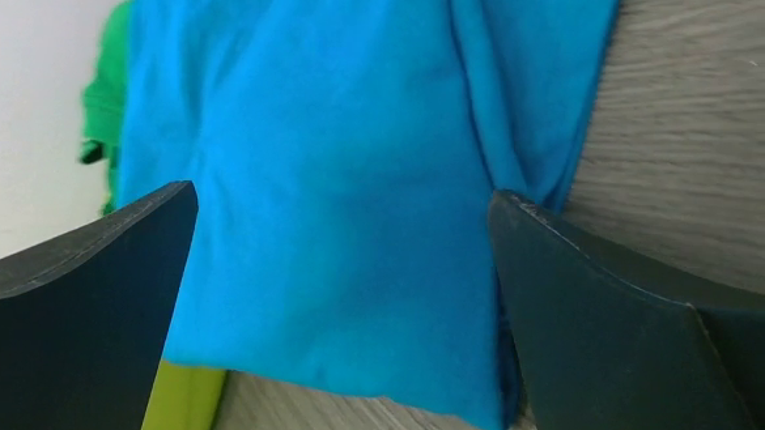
1. i need the depth for the blue cloth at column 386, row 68
A) 14 inches
B) 7 inches
B
2. Identify whether the blue cloth is left or right of the gripper in the image.
A) right
B) left
A
